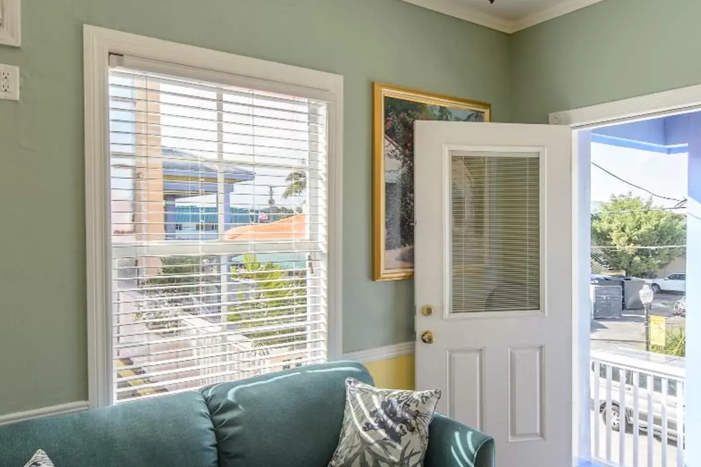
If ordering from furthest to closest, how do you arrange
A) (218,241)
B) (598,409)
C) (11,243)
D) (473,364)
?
(598,409) → (473,364) → (218,241) → (11,243)

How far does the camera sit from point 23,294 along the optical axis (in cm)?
222

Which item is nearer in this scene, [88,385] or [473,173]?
[88,385]

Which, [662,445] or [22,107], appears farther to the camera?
[662,445]

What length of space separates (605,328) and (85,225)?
3752 millimetres

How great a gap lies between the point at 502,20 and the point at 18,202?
8.95ft

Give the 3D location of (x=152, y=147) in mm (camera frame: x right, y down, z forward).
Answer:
(-776, -343, 2484)

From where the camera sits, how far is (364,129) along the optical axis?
301 cm

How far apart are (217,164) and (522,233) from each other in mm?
1672

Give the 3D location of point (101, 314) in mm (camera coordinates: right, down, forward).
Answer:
(-923, 315, 2335)

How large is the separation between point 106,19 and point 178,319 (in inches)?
47.4

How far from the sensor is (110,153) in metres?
2.40

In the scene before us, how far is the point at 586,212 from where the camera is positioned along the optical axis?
3.29m

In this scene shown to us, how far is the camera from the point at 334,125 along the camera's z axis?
2.90 m

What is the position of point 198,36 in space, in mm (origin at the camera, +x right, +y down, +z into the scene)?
(-610, -821, 2565)

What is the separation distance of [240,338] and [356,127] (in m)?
1.18

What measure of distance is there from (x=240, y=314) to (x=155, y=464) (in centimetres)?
77

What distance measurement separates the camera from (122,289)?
95.2 inches

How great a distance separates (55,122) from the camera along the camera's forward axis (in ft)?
7.48

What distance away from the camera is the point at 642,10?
2.80 meters

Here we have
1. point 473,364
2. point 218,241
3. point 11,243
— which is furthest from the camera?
point 473,364

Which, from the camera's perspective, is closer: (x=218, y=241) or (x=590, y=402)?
(x=218, y=241)

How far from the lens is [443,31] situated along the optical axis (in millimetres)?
3296
